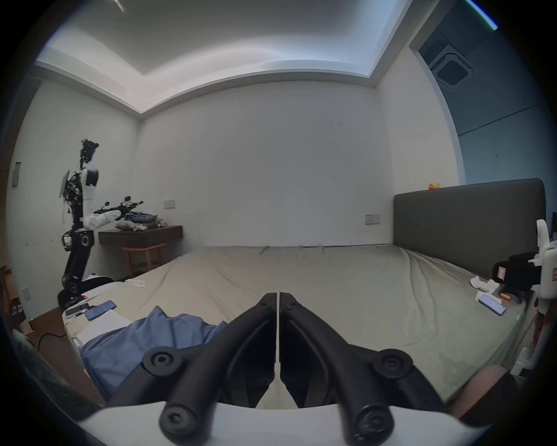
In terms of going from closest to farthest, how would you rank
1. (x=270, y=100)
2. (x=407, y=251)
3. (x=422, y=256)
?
(x=422, y=256) → (x=407, y=251) → (x=270, y=100)

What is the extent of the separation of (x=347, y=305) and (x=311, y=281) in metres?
0.270

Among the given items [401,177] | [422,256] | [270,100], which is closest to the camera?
[422,256]

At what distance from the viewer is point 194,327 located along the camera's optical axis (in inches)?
15.56

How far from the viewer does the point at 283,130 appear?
147.8 centimetres

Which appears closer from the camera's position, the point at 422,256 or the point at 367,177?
the point at 422,256

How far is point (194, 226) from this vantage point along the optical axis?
5.330 ft

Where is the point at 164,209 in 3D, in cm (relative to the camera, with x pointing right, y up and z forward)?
(-133.4, 17.0, 163.6)

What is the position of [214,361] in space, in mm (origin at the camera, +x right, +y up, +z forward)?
(-24, -52, 45)

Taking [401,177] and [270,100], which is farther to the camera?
[270,100]

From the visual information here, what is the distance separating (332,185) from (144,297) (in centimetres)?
162.5

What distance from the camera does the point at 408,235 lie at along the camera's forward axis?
1169mm

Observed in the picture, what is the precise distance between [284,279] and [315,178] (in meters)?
1.030

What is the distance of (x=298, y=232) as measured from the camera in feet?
5.062

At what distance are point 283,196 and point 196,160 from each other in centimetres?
102.7

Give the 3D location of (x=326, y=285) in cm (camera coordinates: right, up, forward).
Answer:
(22.4, -29.2, 72.4)

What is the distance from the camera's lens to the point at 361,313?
471 mm

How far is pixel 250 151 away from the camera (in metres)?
1.516

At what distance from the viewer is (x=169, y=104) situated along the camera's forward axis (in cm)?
149.3

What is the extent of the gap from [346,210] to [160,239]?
5.872 ft

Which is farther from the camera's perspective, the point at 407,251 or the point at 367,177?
the point at 367,177

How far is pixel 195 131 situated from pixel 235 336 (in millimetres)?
2060

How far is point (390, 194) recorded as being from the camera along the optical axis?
1.438 metres
